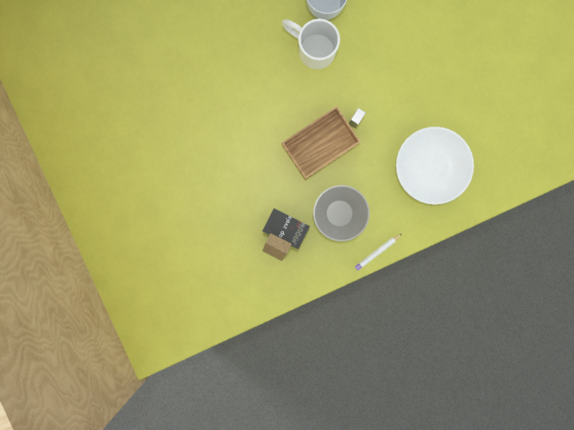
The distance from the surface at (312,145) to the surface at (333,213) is 0.134 m.
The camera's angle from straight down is 0°.
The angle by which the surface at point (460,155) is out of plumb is 45°.
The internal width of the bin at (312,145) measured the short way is 0.073 m.
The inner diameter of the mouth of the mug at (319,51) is 0.066 m.
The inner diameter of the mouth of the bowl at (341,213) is 0.097 m.
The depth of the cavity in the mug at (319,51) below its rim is 0.079 m.
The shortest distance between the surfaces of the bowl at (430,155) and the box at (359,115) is 0.088 m.
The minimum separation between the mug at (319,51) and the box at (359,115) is 0.101 m.
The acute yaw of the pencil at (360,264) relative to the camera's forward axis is 53°.
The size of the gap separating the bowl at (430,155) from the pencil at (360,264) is 0.073 m.
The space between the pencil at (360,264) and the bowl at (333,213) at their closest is 0.057 m.
